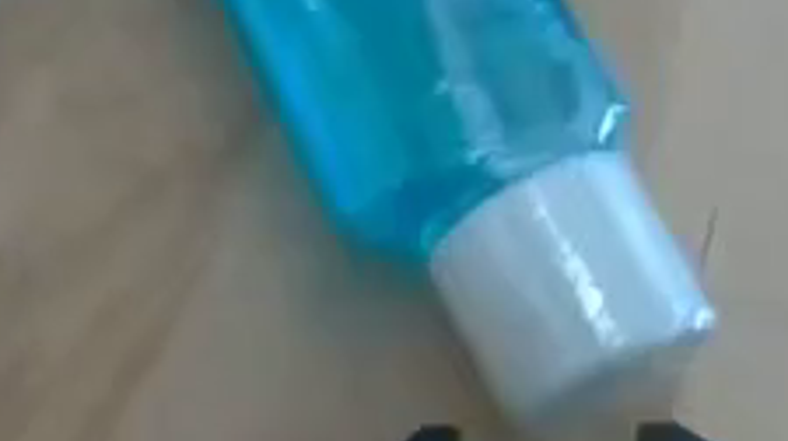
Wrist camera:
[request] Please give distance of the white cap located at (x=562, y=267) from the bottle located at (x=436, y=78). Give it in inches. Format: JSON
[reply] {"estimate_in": 0.9}
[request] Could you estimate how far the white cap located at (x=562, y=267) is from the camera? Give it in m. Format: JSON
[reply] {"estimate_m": 0.108}
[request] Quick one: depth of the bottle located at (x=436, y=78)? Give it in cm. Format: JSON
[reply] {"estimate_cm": 11.2}
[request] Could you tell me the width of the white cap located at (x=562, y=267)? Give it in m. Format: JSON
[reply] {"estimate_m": 0.023}
